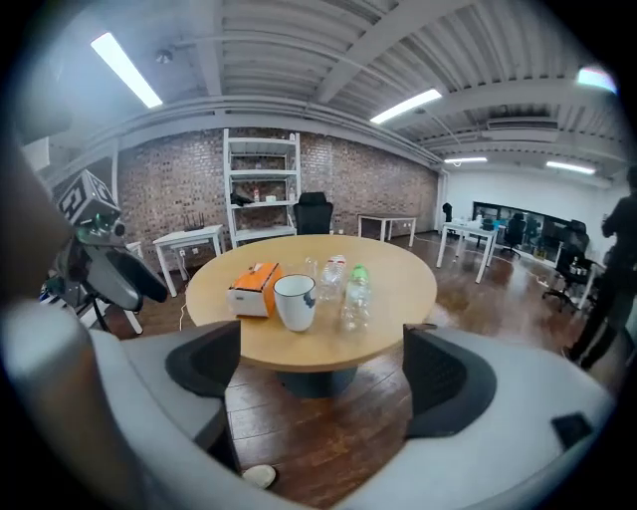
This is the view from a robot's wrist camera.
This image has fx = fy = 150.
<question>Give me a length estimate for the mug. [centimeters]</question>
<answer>About 11.2 cm.</answer>
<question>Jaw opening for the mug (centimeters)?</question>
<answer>About 7.0 cm.</answer>
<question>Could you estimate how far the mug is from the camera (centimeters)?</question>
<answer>About 23.9 cm.</answer>
